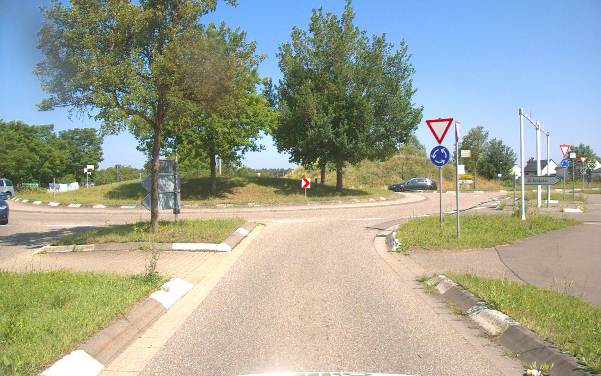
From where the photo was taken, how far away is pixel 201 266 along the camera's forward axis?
9.33 metres

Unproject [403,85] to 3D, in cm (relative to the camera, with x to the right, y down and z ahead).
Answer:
(566, -549, 2923)

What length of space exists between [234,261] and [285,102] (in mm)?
20396

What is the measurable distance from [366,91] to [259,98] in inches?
250

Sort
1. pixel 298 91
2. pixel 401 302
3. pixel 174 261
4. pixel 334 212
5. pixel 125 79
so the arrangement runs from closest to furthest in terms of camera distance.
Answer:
pixel 401 302 → pixel 174 261 → pixel 125 79 → pixel 334 212 → pixel 298 91

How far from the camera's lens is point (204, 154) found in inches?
974

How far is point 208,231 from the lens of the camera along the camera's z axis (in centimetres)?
1331

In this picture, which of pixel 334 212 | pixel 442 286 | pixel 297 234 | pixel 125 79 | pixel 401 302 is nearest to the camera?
pixel 401 302

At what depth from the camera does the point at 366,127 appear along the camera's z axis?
28.0 metres

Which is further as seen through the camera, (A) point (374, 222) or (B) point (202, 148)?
(B) point (202, 148)

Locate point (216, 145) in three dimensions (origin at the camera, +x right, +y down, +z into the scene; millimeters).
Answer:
(-4430, -1875, 25154)

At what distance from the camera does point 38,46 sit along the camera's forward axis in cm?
1120

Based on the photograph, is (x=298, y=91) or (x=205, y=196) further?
(x=298, y=91)

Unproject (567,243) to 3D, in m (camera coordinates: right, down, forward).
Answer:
(6.73, 1.42, 12.97)

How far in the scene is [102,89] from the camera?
9.78 meters

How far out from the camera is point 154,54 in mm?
10961

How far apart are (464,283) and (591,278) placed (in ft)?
10.0

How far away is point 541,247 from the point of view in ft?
40.4

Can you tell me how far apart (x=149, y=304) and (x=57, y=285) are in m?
1.15

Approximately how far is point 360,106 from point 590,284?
21727 mm

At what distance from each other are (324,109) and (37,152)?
142ft

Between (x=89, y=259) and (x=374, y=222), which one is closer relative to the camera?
(x=89, y=259)

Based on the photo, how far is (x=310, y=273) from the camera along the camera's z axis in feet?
28.4
